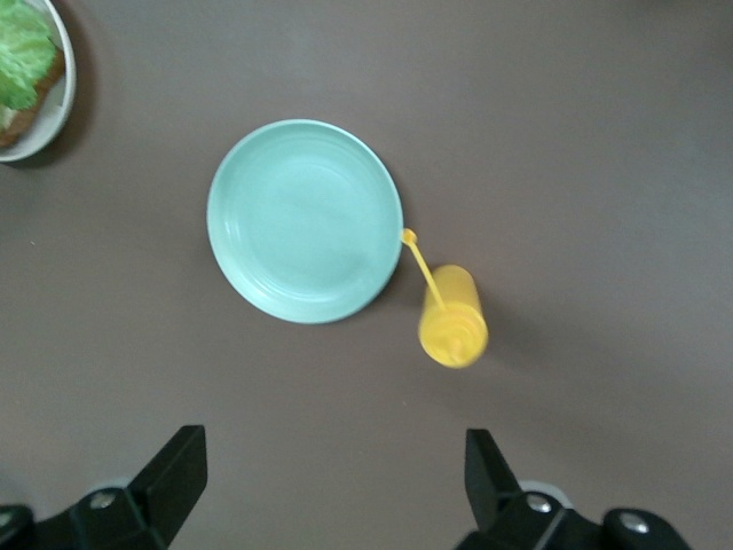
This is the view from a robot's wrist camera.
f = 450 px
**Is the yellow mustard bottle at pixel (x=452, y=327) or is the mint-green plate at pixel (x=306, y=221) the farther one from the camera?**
The mint-green plate.

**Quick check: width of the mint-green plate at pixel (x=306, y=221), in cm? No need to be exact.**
Approx. 20 cm.

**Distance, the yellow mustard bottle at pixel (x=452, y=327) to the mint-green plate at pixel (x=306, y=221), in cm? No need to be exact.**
Approx. 21 cm.

